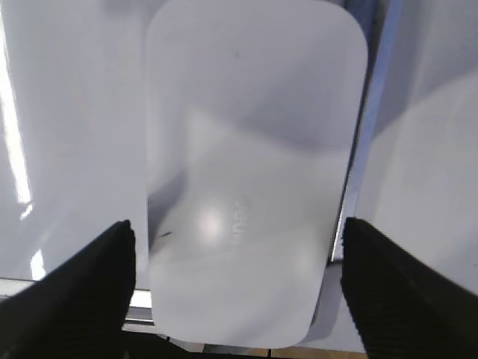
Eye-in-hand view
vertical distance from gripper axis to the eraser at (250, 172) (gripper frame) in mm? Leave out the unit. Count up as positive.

+26

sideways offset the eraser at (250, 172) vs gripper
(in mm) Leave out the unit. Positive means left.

-4

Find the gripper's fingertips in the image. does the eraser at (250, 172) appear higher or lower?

higher

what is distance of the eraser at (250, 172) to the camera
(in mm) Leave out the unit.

110

